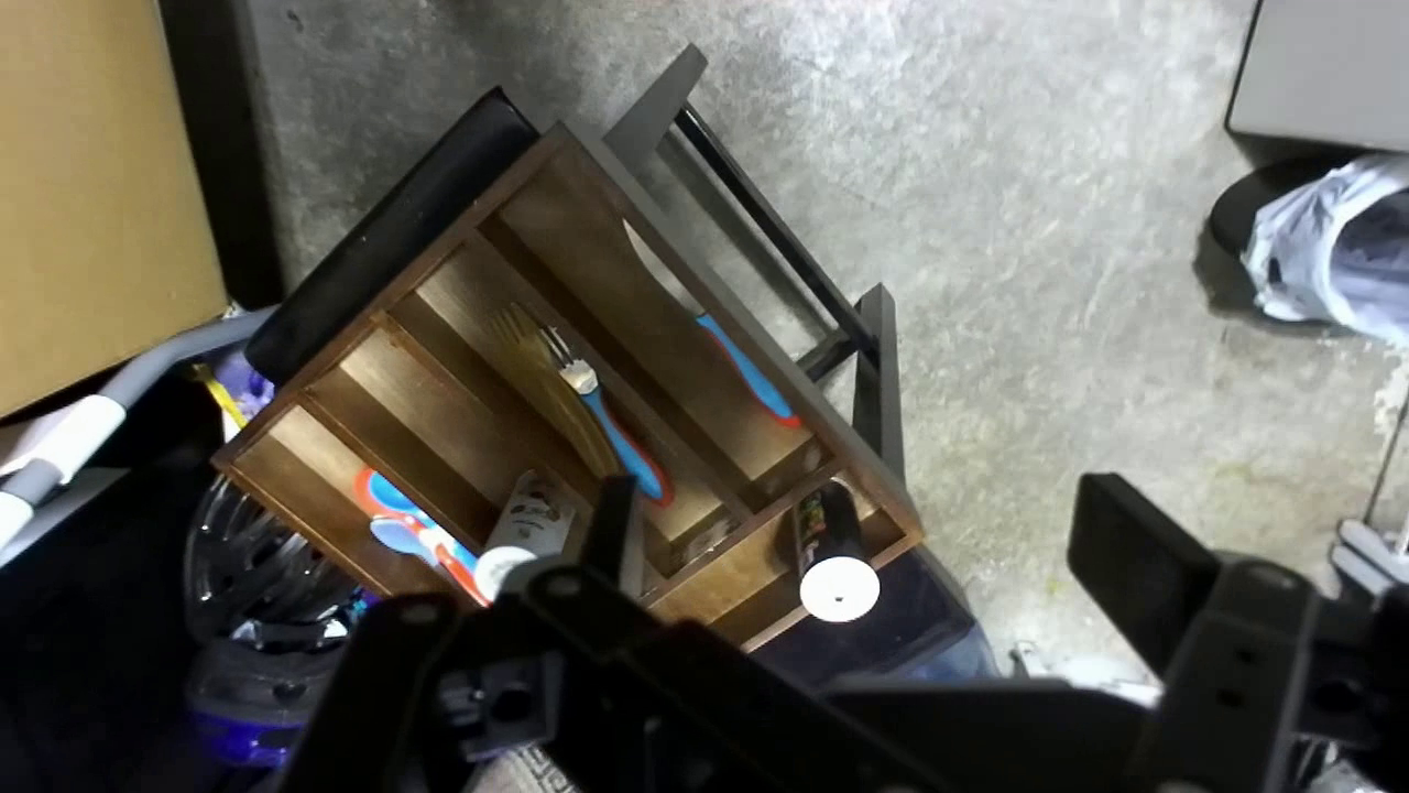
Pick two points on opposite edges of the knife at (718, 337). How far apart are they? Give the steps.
True span ≈ 15.5 cm
Opposite edges: (623, 225), (794, 427)
Apparent span = √((794 - 623)² + (427 - 225)²) = 265 px
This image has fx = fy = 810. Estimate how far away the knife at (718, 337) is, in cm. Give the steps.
Distance from the camera = focal length × true span / apparent span = 810 × 15.5 / 265 = 47.4 cm
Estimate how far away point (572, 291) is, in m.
0.462
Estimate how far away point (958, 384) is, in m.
1.234
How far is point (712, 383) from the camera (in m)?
0.486
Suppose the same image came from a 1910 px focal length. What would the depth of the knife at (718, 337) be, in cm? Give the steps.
Distance from the camera = focal length × true span / apparent span = 1910 × 15.5 / 265 = 111.7 cm
